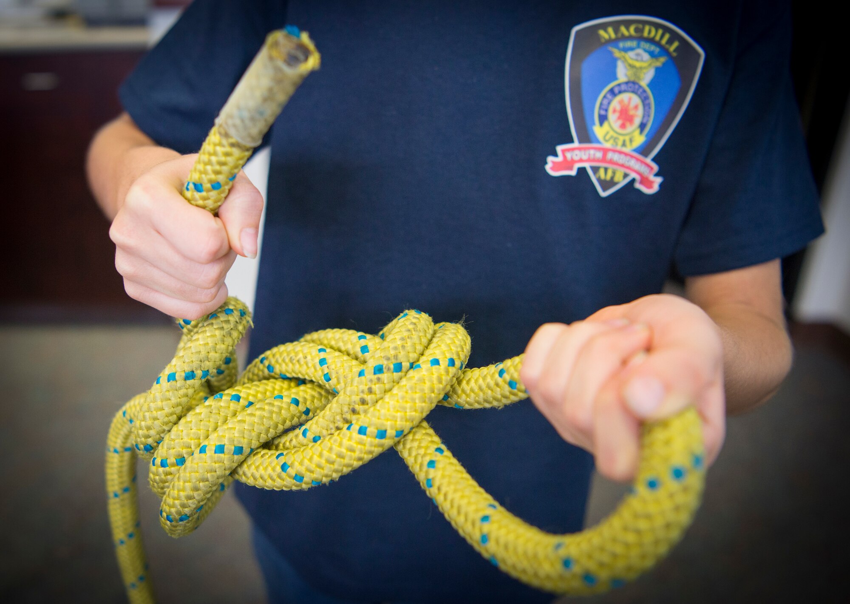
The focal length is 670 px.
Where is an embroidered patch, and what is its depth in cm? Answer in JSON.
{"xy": [624, 99], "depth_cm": 40.8}
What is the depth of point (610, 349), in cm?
25.6
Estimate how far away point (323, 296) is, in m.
0.446
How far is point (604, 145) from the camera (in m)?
0.411
